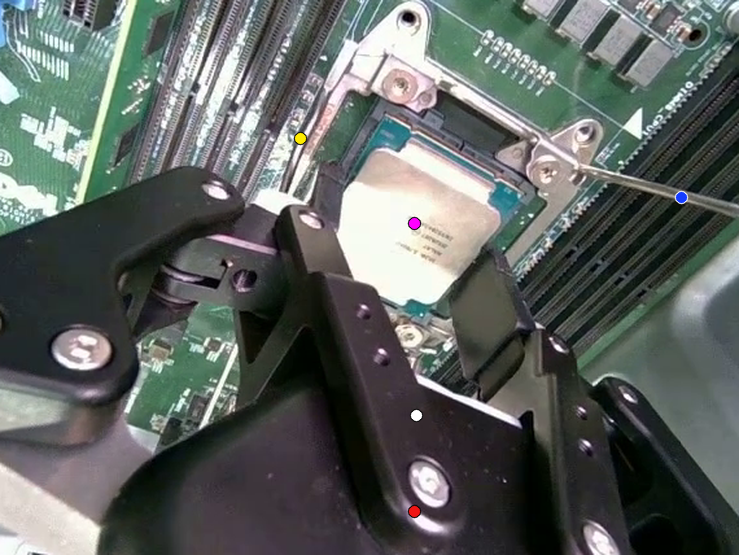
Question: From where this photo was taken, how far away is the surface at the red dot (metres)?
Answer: ~0.059 m

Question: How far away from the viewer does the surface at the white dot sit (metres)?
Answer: ~0.072 m

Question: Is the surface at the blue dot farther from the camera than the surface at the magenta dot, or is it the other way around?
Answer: the surface at the magenta dot

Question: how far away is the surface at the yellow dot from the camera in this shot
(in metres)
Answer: ~0.138 m

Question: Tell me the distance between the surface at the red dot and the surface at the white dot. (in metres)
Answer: ~0.015 m

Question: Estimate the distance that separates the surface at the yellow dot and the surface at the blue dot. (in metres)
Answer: ~0.092 m

